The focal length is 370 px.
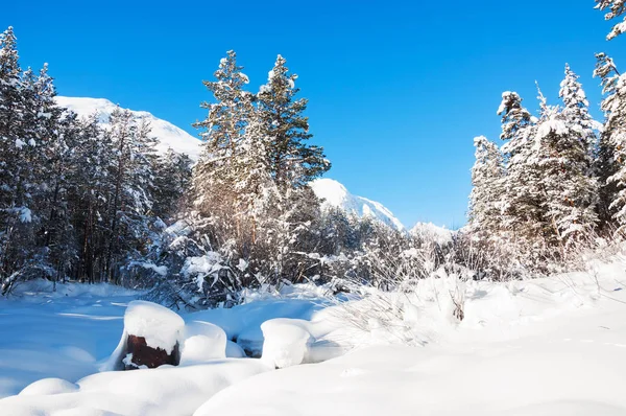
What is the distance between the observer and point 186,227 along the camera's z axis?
38.8 ft

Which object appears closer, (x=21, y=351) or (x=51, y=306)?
(x=21, y=351)

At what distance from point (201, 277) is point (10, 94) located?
1384 centimetres

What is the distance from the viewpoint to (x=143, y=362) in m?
4.35

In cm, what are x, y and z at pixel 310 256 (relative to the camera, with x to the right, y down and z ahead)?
(-8, 152, 1151)

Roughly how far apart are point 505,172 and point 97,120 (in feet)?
95.5

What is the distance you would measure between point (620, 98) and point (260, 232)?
13379 millimetres

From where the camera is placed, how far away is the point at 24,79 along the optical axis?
18.9m

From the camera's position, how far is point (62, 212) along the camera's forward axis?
20.0 meters

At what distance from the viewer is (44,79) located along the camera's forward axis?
61.8 ft

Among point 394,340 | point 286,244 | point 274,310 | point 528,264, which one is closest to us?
point 394,340

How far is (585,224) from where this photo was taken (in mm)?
13406

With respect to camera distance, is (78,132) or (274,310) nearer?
(274,310)

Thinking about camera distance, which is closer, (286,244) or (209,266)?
(209,266)

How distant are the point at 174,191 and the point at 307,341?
28.1 m

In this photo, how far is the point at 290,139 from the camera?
1906 centimetres

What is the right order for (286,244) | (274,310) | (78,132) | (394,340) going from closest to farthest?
(394,340) < (274,310) < (286,244) < (78,132)

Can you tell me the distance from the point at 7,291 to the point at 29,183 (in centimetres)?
701

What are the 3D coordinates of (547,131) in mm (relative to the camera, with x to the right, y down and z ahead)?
(9723, -3183, 15273)

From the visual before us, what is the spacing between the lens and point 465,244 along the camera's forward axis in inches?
460

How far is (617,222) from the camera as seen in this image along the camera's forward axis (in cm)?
1702

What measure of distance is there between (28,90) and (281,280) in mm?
15616

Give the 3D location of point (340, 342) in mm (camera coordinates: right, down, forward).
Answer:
(374, 1812, 4973)
